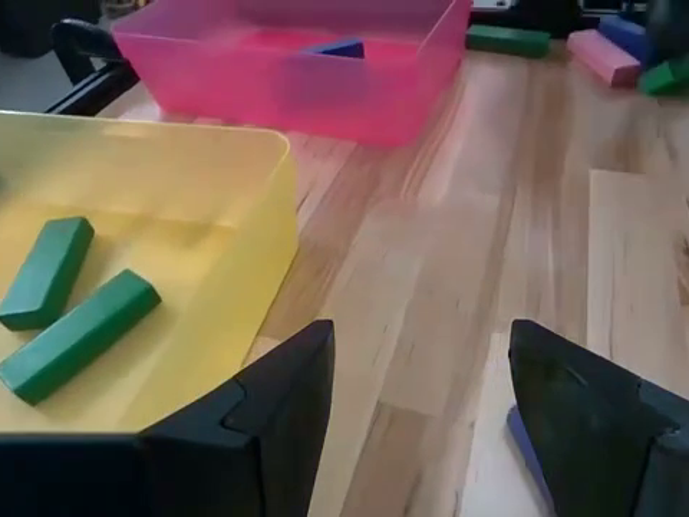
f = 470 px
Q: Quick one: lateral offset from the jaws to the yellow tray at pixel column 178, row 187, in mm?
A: 137 millimeters to the left
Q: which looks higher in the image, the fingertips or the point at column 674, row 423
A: The fingertips
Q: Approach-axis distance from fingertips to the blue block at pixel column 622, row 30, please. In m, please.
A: 0.34 meters
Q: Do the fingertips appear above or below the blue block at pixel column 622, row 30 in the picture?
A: Below
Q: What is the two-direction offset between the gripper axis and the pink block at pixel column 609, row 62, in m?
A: 0.17 meters to the right, 0.08 meters up
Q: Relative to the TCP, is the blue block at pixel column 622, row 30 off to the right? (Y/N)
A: Y
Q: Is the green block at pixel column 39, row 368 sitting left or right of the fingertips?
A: Left
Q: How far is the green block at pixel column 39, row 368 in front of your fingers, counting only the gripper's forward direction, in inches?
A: 3 inches
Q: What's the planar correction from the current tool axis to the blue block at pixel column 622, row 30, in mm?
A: 190 millimeters to the right, 107 millimeters up
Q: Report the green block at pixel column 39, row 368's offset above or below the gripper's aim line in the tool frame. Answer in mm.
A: 63 millimeters down
